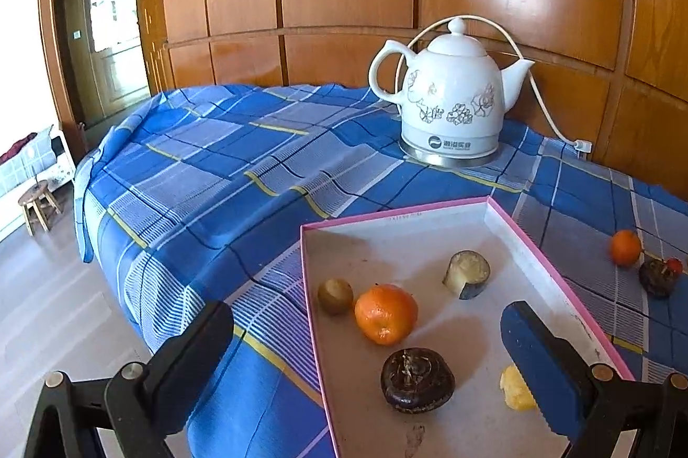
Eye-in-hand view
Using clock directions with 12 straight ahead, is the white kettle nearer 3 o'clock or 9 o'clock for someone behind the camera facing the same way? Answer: 3 o'clock
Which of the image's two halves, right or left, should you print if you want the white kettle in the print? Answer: right
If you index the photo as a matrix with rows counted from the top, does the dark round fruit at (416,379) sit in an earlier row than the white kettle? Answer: no
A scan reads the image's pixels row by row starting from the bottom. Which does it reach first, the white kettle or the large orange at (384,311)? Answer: the large orange
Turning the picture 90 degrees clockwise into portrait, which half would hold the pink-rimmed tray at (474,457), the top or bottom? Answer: bottom
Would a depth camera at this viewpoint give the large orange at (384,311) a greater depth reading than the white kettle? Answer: no
